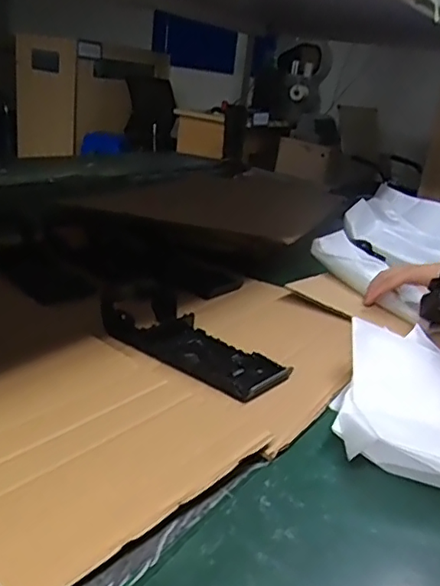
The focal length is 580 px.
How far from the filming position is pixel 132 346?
24.30 inches

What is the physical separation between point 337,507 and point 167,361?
9.29 inches

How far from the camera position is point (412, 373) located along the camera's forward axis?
57.0cm

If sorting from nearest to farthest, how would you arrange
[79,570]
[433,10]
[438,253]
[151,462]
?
[79,570] < [151,462] < [433,10] < [438,253]

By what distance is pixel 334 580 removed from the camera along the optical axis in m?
0.364

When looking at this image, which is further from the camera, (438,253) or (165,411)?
(438,253)

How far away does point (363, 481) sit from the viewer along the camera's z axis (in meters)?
0.463

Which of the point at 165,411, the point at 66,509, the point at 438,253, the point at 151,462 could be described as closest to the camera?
the point at 66,509

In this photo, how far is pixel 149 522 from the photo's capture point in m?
0.374

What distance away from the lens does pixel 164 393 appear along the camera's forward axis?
52.4 centimetres

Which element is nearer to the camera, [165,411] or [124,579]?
[124,579]

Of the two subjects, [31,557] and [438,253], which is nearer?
[31,557]

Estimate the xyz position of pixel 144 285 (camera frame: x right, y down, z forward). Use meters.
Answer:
(-0.093, -0.008, 0.711)

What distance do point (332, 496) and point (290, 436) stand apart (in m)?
0.067

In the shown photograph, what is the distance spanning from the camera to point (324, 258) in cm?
88.9

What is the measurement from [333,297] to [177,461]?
44.6cm

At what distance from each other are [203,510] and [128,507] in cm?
5.3

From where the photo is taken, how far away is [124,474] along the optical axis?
0.420 metres

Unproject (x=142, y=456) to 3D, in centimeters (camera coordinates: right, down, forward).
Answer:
(-5.9, 12.5, 44.0)

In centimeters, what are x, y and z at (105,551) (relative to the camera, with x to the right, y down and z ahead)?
(-6.9, 15.6, 35.0)

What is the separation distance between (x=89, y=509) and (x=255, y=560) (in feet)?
0.371

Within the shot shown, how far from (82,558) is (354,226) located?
32.77 inches

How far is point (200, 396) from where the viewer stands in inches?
20.62
